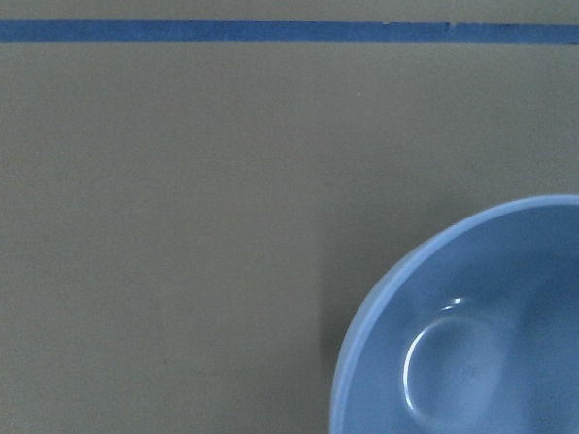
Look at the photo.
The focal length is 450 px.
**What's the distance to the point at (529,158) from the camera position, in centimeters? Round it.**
21cm

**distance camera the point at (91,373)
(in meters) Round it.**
0.19m

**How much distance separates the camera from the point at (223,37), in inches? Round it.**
8in

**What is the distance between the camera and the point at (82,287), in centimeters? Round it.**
19cm

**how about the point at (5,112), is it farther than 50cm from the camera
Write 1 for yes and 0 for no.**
0

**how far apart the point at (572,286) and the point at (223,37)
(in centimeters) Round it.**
19cm

